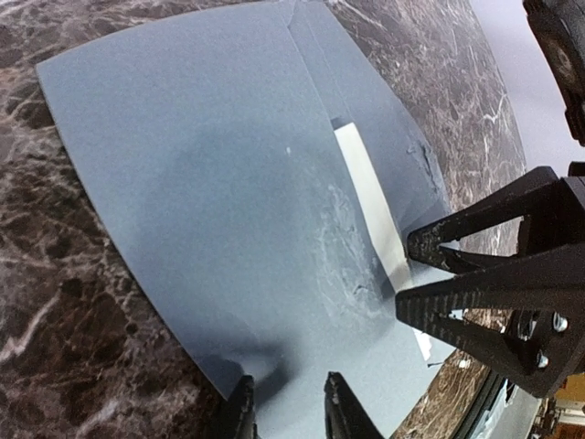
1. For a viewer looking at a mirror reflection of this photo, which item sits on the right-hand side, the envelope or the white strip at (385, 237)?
the envelope
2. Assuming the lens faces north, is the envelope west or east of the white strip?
west
